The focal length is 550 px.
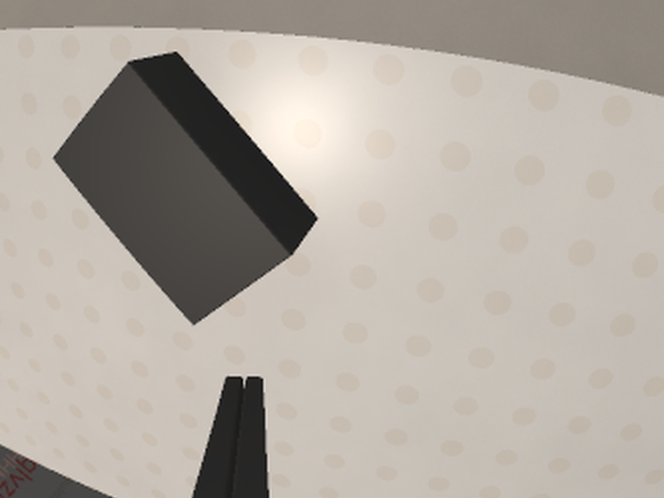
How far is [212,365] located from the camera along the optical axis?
213 millimetres

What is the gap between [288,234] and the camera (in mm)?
154

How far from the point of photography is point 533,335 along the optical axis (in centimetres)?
17.4

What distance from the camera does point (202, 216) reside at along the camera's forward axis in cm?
15.1

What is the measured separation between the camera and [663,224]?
0.485 feet

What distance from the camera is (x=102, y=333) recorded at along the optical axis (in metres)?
0.222

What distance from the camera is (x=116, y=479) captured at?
26.9 cm

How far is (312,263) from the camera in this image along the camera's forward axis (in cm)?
18.2

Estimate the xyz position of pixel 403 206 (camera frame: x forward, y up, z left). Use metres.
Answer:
(0.166, 0.013, -0.022)
